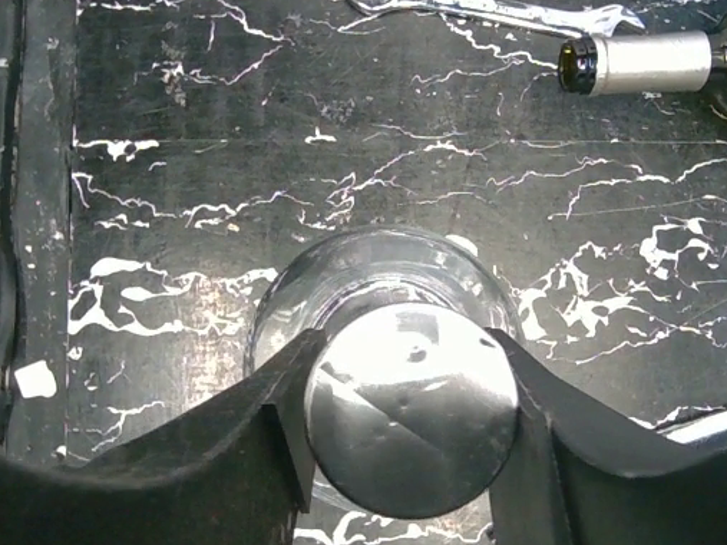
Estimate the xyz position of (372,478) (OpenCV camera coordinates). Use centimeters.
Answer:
(0.1, 3.1, 9.4)

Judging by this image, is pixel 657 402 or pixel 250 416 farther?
pixel 657 402

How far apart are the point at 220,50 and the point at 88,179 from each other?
0.10 metres

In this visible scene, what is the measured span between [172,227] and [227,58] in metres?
0.10

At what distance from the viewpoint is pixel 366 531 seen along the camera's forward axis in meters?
0.32

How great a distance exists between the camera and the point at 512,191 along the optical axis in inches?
13.35

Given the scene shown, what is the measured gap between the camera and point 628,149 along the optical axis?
34.1 centimetres

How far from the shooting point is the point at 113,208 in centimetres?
33.8

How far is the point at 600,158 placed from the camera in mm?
341

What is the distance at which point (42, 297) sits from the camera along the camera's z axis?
1.115 ft

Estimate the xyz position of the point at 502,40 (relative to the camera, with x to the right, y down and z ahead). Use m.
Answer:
(0.080, -0.132, 0.347)

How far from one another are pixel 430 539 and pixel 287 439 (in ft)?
0.84

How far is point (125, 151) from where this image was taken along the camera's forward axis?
34.1 cm

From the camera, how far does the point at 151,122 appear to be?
0.34 m

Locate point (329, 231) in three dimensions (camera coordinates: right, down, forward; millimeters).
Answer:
(-18, -22, 337)

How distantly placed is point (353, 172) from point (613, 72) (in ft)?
0.46

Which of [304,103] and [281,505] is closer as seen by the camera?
[281,505]

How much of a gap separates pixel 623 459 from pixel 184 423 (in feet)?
0.19

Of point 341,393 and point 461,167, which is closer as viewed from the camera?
point 341,393

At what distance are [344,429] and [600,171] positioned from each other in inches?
11.52

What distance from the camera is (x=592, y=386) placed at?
0.33 meters
